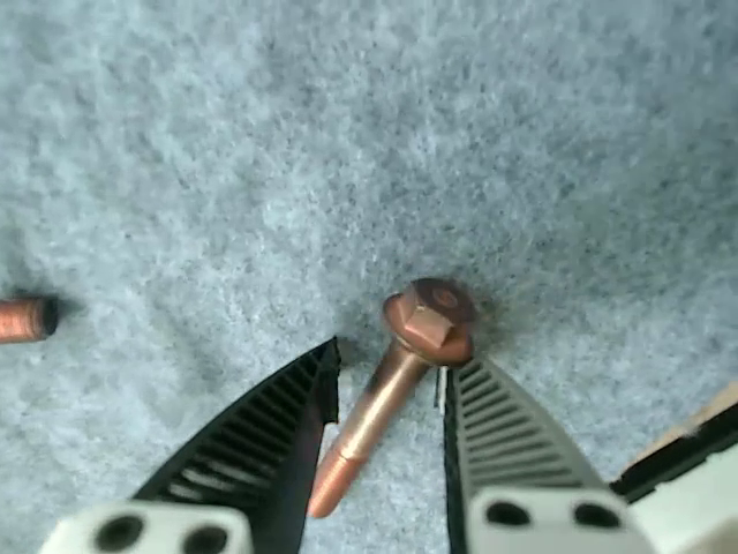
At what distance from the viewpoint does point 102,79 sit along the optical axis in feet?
0.301

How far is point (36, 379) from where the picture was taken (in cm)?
12.1

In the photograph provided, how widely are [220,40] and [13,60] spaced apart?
36 millimetres

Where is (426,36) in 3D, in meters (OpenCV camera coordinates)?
(0.010, -0.042, 0.091)

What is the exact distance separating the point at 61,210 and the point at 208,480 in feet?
0.198

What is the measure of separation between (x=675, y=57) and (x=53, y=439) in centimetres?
16.0

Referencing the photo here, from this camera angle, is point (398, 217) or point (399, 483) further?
point (399, 483)

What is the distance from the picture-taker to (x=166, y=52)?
0.090 metres

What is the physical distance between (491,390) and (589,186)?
4.6cm

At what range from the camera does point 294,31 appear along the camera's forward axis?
0.294 ft

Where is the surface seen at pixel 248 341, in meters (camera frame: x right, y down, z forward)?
(-0.027, 0.015, 0.118)

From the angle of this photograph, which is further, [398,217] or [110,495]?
[110,495]

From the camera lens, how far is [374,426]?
12.0cm

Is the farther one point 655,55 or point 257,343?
point 257,343

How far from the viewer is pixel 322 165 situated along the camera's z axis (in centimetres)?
10.1

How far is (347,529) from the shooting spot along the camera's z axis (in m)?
0.151

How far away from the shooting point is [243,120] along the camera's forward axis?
0.315 ft
